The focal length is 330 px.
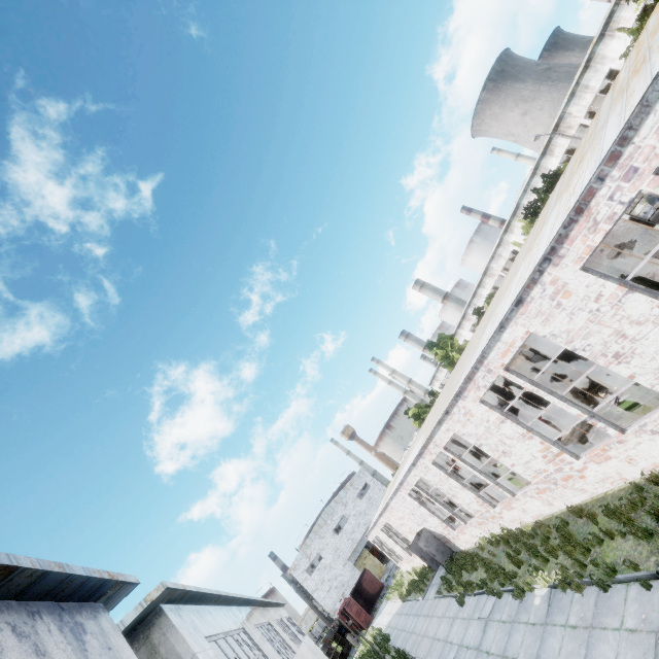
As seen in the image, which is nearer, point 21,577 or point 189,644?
point 21,577

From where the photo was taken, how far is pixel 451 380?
1675 centimetres

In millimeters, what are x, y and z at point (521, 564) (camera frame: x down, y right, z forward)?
(8708, 7108, 12195)

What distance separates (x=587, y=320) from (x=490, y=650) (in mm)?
11358

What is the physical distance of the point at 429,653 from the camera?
51.0ft

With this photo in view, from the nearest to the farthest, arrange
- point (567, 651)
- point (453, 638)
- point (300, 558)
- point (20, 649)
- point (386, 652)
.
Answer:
1. point (20, 649)
2. point (567, 651)
3. point (453, 638)
4. point (386, 652)
5. point (300, 558)

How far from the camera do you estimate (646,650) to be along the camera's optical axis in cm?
605

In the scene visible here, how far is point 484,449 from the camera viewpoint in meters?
12.6

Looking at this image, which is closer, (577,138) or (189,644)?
(189,644)

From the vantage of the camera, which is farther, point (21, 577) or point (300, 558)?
point (300, 558)

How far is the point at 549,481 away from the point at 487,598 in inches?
236

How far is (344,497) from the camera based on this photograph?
54531 millimetres

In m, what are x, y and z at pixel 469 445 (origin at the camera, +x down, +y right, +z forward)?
(10.41, 12.54, 29.61)

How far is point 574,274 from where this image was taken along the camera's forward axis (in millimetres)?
6965

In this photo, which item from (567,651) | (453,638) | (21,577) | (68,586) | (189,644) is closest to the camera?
(21,577)

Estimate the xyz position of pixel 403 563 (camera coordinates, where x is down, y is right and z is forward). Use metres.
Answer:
(22.53, 7.08, 31.69)

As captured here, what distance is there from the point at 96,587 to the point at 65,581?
894mm

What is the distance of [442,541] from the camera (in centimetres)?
2136

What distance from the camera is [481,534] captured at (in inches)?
677

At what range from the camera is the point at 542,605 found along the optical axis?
962cm

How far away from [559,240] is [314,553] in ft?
184

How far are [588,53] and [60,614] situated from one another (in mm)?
43175

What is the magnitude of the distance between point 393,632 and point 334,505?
30373mm
